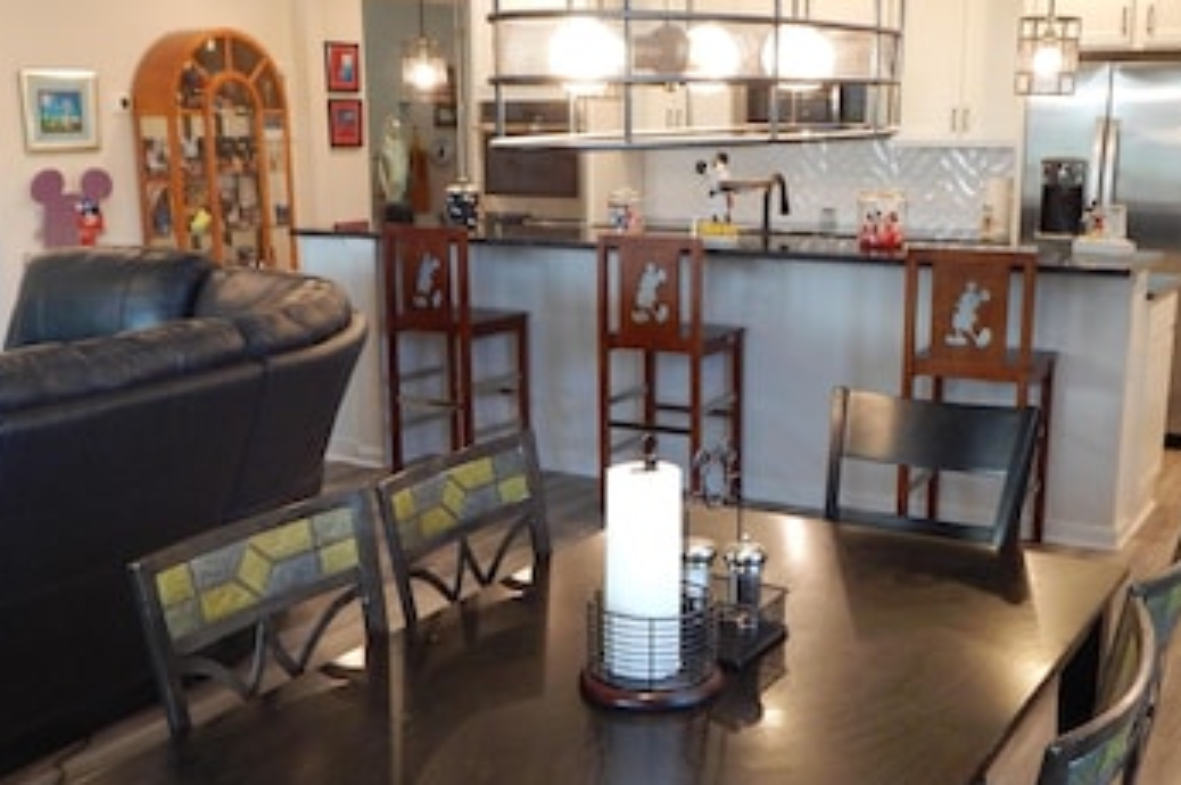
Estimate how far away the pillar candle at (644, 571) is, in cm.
181.5
